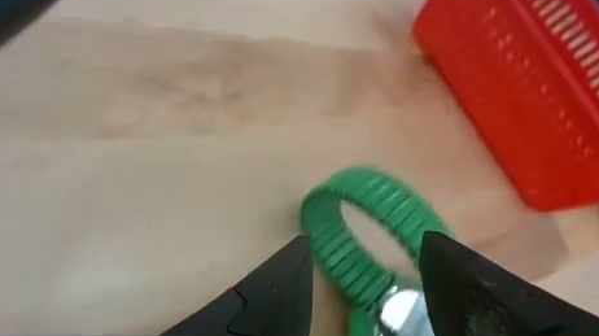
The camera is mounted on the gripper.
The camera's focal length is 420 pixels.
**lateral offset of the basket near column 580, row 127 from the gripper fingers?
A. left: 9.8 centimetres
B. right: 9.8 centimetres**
B

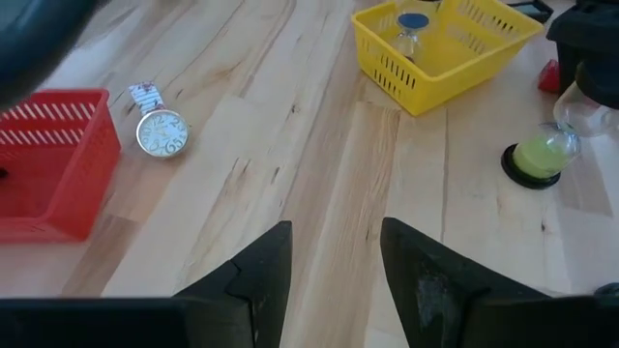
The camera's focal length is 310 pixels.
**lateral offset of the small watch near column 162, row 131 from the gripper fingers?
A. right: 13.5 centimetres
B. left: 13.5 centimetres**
B

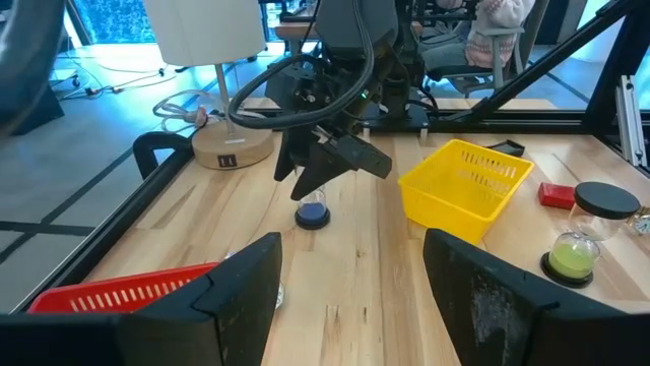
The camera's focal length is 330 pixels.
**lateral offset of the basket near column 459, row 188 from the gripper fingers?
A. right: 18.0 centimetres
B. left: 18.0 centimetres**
A

